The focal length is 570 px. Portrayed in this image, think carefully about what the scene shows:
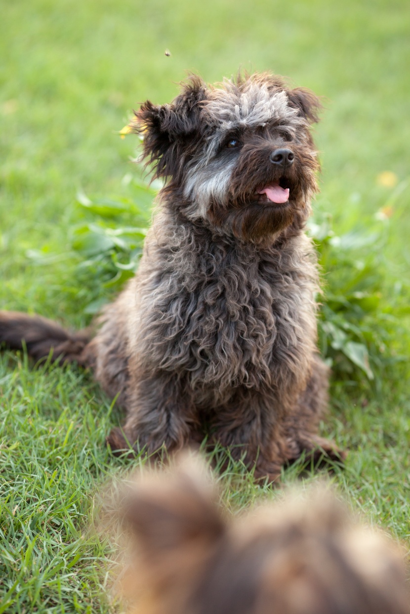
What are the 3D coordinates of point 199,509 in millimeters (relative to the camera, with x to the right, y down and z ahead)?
(-10, 406, 1148)

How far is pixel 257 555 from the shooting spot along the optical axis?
1046 mm

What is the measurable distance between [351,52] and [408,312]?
21.2 ft

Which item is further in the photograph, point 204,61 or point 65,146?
point 204,61

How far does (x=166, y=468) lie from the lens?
268 cm

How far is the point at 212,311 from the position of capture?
2682mm

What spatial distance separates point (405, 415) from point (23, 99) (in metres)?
4.89

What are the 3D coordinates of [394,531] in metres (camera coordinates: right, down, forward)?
(0.84, 1.00, 2.54)

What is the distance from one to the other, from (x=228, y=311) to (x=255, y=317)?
5.1 inches

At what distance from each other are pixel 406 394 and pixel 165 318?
1.96 metres

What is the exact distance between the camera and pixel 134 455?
2730 millimetres

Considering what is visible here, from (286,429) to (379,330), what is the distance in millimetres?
1195

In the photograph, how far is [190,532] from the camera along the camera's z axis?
114cm

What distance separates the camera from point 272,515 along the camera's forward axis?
46.2 inches

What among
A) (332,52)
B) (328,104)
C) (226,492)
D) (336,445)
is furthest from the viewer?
(332,52)

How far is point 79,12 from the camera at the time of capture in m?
7.83

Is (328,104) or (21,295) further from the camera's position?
(328,104)

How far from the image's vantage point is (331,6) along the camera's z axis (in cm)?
1017

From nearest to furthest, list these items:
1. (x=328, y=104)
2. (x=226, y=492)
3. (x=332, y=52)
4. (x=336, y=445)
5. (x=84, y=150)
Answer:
(x=226, y=492) < (x=336, y=445) < (x=84, y=150) < (x=328, y=104) < (x=332, y=52)

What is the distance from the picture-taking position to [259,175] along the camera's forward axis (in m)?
2.53

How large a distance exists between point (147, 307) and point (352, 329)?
1.65 meters

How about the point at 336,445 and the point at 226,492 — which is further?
the point at 336,445

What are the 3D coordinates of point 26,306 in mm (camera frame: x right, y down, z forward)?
(-1238, -7, 3979)
